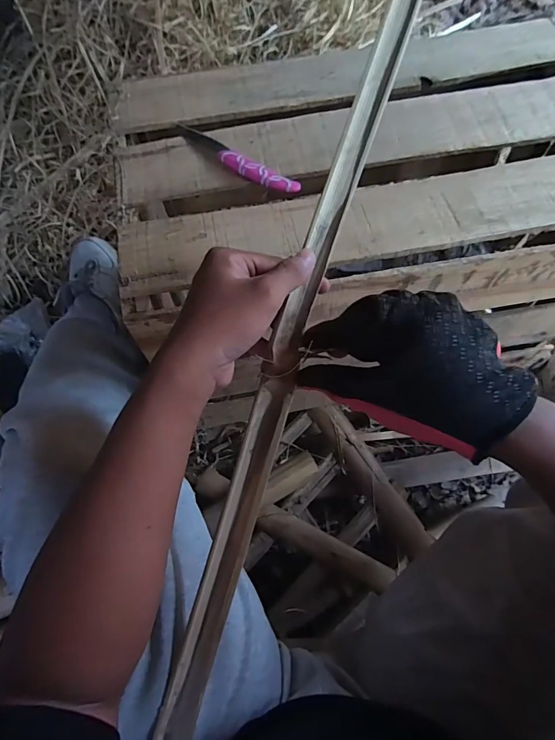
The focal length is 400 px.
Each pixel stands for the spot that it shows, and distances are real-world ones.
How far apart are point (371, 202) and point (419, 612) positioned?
1.434ft

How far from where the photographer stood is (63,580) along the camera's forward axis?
25.6 cm

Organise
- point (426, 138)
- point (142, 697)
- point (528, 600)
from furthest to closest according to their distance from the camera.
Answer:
1. point (426, 138)
2. point (528, 600)
3. point (142, 697)

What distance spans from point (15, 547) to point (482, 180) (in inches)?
22.18

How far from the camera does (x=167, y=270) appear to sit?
40.4 cm

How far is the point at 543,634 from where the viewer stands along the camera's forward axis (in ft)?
1.05

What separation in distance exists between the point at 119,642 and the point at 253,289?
0.26 m

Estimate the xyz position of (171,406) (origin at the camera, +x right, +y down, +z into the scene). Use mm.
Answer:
(-70, 26, 264)

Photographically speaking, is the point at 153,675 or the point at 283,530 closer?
the point at 153,675

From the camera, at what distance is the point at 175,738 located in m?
0.29

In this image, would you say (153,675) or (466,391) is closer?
(466,391)

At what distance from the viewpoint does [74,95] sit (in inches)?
34.66

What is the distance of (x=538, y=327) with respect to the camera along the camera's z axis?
568 millimetres

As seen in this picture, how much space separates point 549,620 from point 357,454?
0.37 metres

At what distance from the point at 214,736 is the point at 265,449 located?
249 mm

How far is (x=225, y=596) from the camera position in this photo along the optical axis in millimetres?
302

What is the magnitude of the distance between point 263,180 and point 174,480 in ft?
1.07

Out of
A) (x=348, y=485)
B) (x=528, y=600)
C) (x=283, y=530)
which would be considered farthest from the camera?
(x=348, y=485)

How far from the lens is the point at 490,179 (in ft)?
1.47

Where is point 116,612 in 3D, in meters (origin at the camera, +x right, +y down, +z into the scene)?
(-0.108, 0.165, 0.254)

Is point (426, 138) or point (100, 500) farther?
point (426, 138)

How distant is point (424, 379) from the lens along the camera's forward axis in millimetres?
260

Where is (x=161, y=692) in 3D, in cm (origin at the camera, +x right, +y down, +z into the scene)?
(-9.3, 26.1, 29.9)
